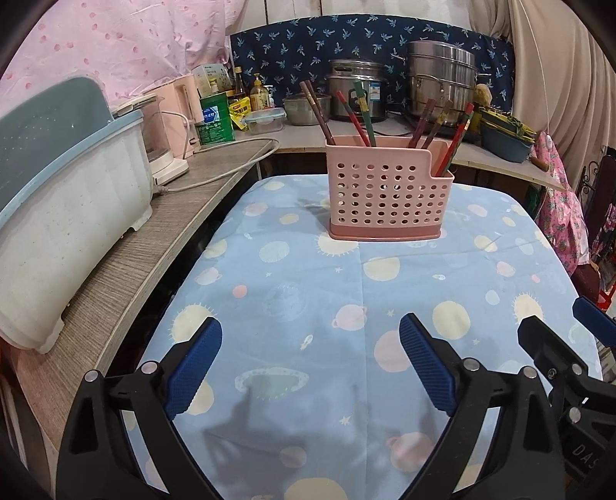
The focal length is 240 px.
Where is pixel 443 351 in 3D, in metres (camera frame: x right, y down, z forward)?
(0.053, 0.040, 0.076)

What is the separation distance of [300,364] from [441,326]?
16.5 cm

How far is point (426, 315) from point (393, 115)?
1046 mm

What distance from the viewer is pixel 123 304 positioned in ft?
0.691

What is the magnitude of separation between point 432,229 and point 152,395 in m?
0.386

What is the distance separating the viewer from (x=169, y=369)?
2.66 inches

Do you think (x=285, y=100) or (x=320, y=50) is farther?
(x=320, y=50)

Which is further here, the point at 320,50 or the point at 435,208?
the point at 320,50

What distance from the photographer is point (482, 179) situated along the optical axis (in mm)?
651

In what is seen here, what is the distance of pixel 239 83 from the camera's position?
0.857 metres

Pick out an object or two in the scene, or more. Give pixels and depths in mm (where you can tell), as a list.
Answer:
- pink perforated utensil holder (387, 194): 302 mm
- wooden counter (127, 262): 266 mm
- large white dish bin (62, 215)
- table (347, 292): 284 mm
- blue basin (504, 144)

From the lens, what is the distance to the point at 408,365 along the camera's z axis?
206mm

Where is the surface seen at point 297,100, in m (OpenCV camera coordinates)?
(-0.041, -0.530, 0.728)

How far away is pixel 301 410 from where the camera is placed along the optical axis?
0.607ft

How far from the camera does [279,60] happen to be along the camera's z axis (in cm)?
89.4

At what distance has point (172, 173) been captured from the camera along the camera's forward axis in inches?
17.59

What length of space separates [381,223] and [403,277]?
8.8 cm

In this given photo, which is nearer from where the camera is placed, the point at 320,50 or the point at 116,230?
the point at 116,230
